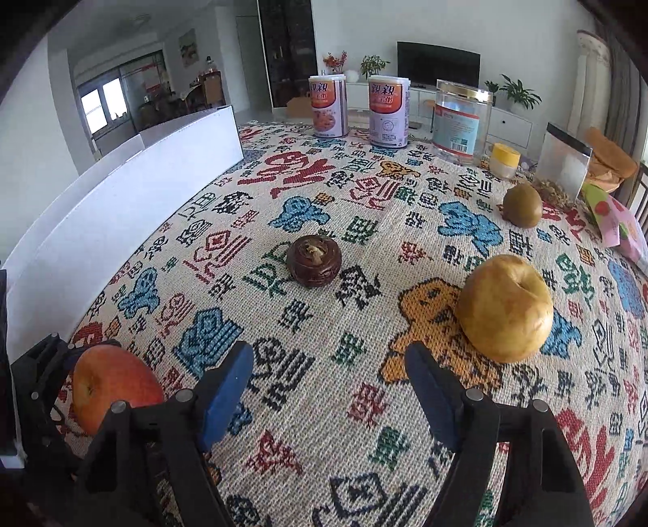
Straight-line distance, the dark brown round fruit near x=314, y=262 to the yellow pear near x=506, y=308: 4.8 in.
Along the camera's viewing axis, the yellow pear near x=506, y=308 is 4.0 in out.
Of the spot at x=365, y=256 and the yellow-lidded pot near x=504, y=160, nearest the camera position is the spot at x=365, y=256.
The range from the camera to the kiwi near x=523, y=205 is 7.4 in.
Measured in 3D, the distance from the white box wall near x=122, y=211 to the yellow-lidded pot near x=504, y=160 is 19.5 in.
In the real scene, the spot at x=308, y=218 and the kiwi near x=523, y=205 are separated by 8.8 in, point to point.
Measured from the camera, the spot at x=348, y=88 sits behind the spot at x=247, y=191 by 74.4 in.
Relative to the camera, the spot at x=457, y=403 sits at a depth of 2.6 in.
